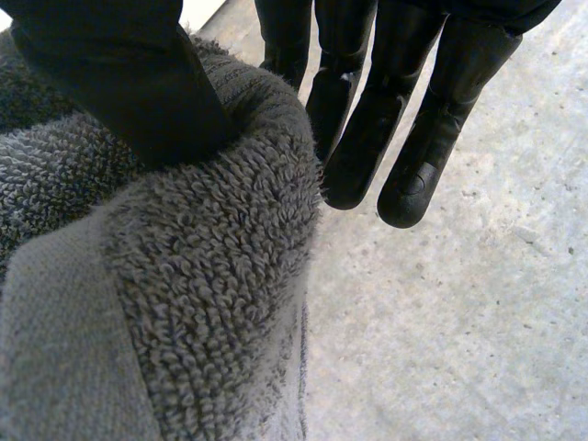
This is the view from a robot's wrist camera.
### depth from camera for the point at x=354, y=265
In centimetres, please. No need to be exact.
It's 71 centimetres away.

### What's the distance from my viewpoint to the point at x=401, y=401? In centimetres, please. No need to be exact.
Somewhere near 65 centimetres.

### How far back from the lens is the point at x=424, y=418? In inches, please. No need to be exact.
25 inches, roughly.

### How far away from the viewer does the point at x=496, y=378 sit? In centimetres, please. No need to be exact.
I'd say 61 centimetres.

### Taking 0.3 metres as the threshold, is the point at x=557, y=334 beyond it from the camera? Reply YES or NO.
YES

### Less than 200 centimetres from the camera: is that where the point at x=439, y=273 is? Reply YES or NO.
YES

